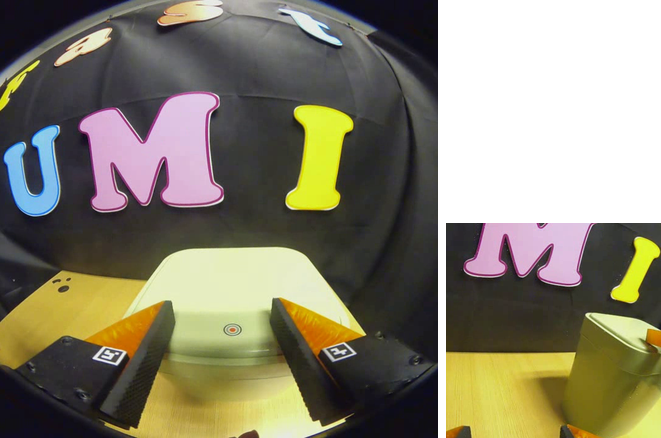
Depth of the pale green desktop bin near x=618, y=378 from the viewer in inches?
13.0 inches.
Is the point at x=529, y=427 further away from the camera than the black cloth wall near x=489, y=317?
No.
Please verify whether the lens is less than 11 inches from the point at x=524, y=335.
No.
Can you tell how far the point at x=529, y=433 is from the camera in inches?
15.6 inches.
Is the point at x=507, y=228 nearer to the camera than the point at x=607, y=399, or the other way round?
The point at x=607, y=399.
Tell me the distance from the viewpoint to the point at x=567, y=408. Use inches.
19.1 inches.
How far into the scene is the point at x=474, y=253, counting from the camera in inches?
17.8 inches.
